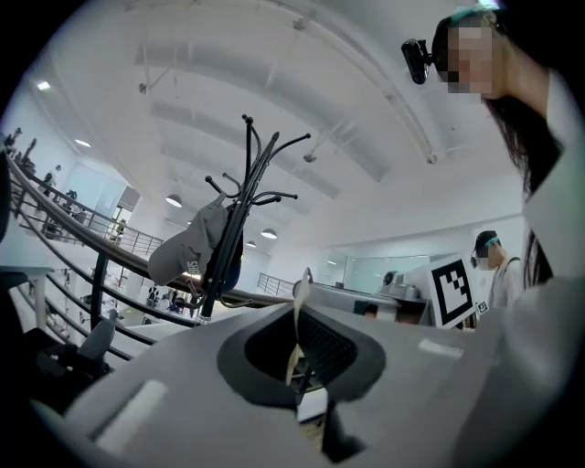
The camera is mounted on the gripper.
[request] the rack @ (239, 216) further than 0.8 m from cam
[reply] no
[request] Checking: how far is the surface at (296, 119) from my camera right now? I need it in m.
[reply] 1.98
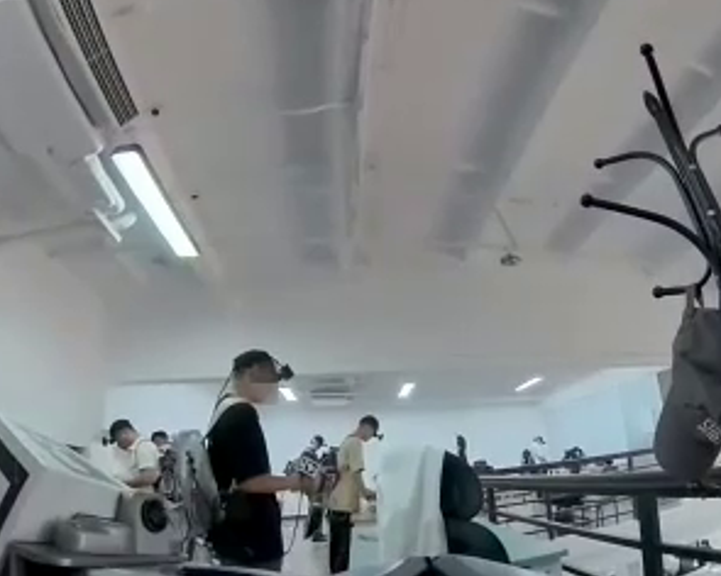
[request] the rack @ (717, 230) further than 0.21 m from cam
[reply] yes
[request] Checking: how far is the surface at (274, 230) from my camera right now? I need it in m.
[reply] 3.69
